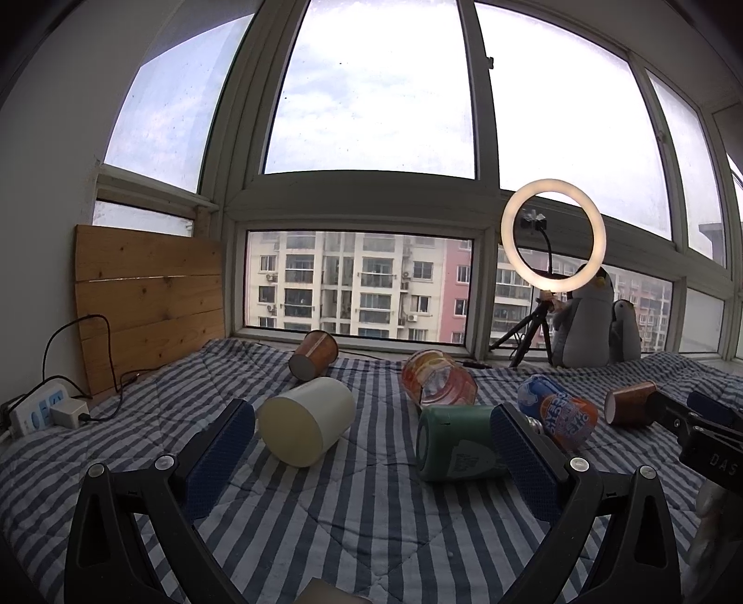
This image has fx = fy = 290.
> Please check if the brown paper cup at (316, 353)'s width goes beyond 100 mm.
No
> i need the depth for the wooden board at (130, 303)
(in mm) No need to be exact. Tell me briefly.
389 mm or so.
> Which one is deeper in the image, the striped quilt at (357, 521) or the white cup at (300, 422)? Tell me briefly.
It would be the white cup.
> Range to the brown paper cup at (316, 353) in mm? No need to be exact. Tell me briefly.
About 479 mm.
